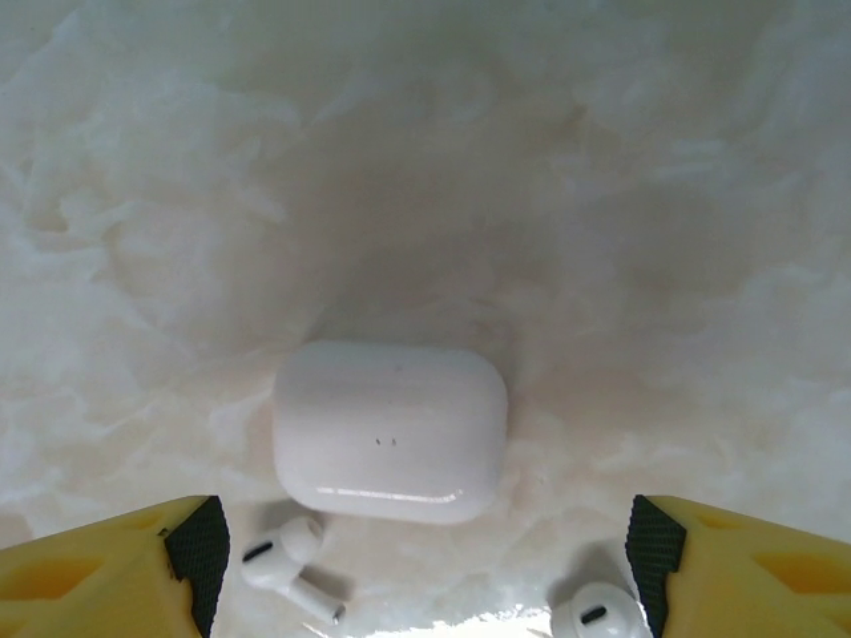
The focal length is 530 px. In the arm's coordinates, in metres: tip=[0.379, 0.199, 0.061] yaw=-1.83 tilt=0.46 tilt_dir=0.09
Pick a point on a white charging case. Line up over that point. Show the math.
White charging case: at (391, 431)
Spot straight below the gripper: (449, 471)
Gap right in the image ≈ -0.014 m
Gap up in the image ≈ 0.010 m
Image right, in the arm's axes = (cos(yaw), sin(yaw)) = (cos(-1.83), sin(-1.83)) = (-0.256, -0.967)
Image up, in the arm's axes = (-sin(yaw), cos(yaw)) = (0.967, -0.256)
Move = gap right × image right + gap up × image up = -0.014 × (-0.256, -0.967) + 0.010 × (0.967, -0.256) = (0.013, 0.011) m
Target = tip + move = (0.379, 0.199) + (0.013, 0.011) = (0.392, 0.210) m
Distance to move = √(0.013² + 0.011²) = 0.017 m
Lined up before the move (within 0.02 m)? 0.017 < 0.02, so yes
